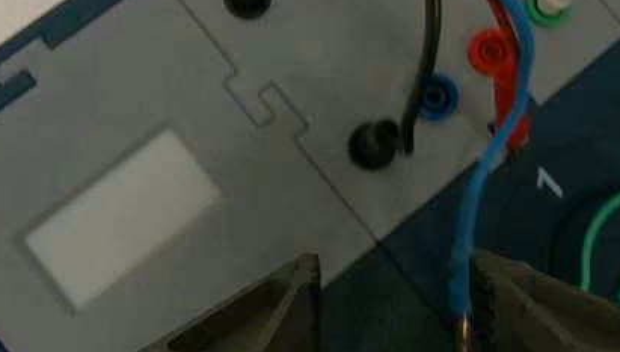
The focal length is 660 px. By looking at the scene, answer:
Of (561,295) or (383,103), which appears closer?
(561,295)

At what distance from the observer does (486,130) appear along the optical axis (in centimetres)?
18.2

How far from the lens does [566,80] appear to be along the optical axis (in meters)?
0.185

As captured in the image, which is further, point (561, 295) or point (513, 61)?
point (513, 61)

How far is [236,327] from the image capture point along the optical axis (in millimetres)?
103

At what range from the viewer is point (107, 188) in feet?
0.587

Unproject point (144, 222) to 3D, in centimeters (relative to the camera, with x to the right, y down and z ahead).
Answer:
(-4.4, 1.2, 17.8)

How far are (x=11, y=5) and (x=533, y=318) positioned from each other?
0.823 ft

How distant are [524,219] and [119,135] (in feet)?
0.373

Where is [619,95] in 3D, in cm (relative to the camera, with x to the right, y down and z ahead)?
(9.1, -2.3, 18.5)

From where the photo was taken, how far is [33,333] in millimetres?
174

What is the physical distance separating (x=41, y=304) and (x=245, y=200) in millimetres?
59

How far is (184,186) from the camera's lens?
0.179m

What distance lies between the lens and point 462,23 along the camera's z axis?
18.6 centimetres

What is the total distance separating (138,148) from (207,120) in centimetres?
2.0

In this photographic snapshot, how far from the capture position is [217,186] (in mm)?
179
